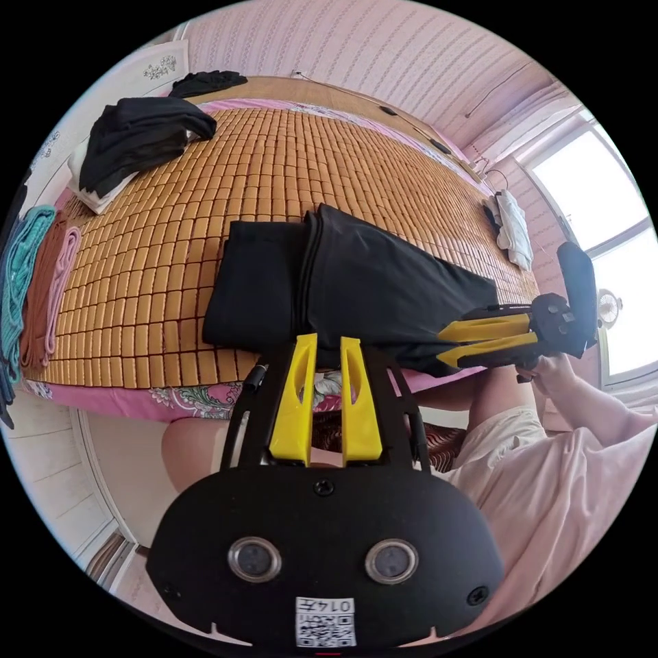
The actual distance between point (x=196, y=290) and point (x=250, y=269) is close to 0.088 m.
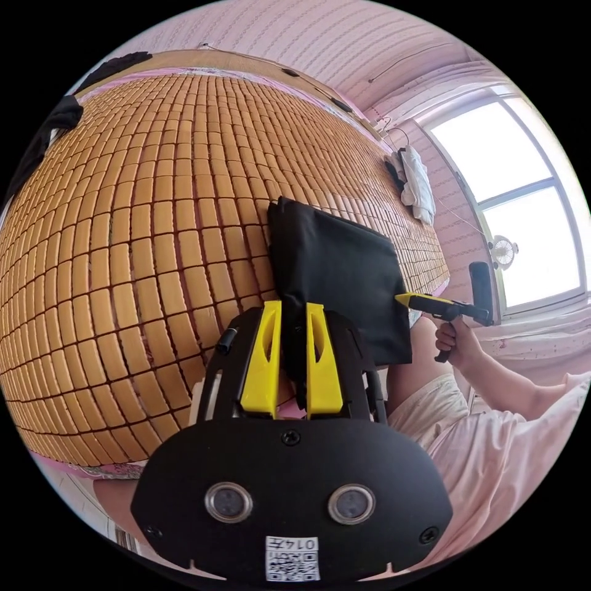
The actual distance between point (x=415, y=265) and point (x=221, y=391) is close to 0.660 m.
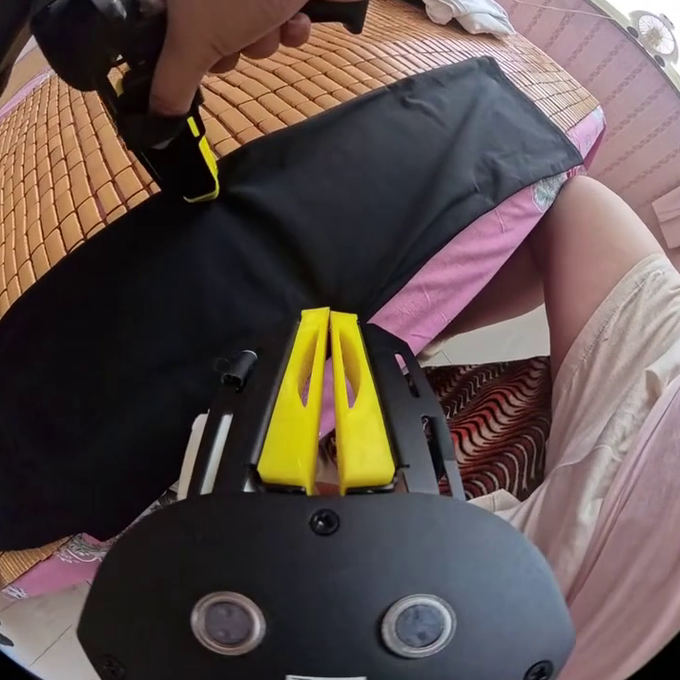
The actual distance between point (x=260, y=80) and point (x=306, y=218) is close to 0.244 m.
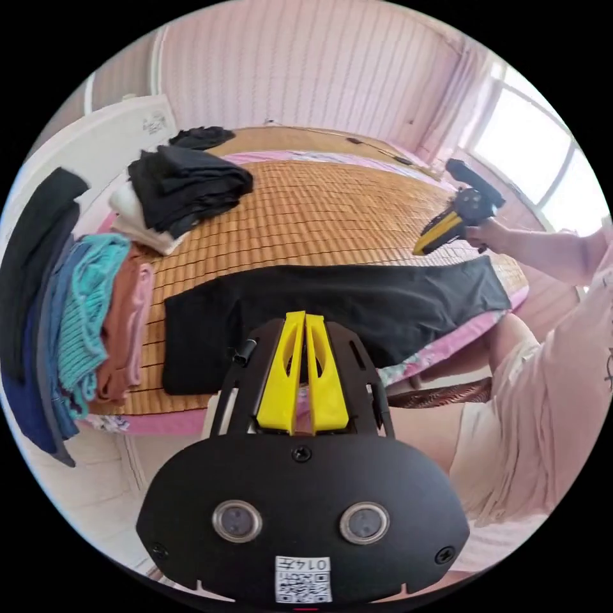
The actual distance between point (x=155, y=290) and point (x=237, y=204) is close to 0.306 m.
